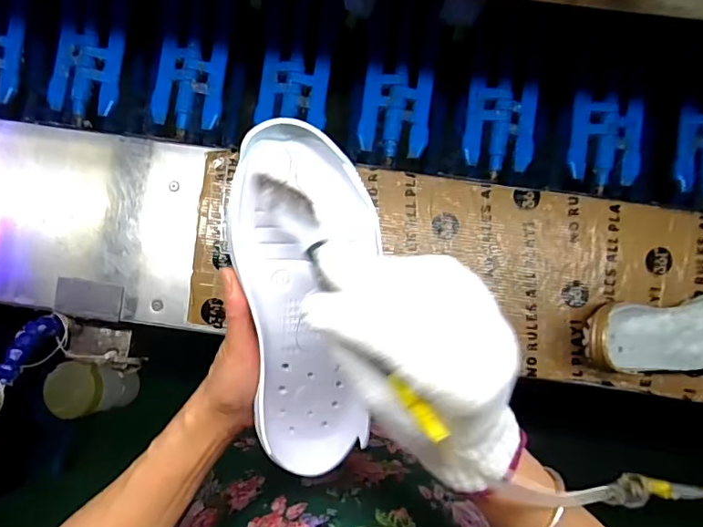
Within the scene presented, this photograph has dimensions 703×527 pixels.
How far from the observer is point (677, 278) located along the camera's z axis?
0.688 meters

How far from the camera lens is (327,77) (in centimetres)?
69.9

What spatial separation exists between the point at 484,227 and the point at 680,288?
26.0 centimetres

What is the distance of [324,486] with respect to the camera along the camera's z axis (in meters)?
0.413

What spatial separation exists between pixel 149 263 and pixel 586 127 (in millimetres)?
614

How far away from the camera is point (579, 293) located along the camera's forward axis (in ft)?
2.204

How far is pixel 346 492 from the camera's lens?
1.319 ft

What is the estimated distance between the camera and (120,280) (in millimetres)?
636

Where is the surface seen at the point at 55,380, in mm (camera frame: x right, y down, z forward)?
(-384, 152, 620)

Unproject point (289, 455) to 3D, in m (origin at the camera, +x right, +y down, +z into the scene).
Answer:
(-0.045, 0.139, 0.361)

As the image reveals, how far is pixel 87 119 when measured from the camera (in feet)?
2.196

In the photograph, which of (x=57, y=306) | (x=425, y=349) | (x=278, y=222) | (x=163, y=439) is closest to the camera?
(x=425, y=349)

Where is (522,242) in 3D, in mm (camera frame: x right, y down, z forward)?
(211, -26, 663)

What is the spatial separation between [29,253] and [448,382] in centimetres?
60.5

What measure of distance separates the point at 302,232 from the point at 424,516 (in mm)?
270

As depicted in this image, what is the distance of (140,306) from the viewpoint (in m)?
0.634

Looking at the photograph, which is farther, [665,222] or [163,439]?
[665,222]

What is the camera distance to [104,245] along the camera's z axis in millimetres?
633

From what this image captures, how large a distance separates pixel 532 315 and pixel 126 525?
0.514 m

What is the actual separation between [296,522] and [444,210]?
0.420m

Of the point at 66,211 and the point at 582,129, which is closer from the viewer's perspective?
the point at 66,211

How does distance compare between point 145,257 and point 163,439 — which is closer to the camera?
point 163,439

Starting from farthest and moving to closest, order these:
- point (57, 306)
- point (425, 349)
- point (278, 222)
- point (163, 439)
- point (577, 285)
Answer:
point (577, 285) > point (57, 306) > point (163, 439) > point (278, 222) > point (425, 349)
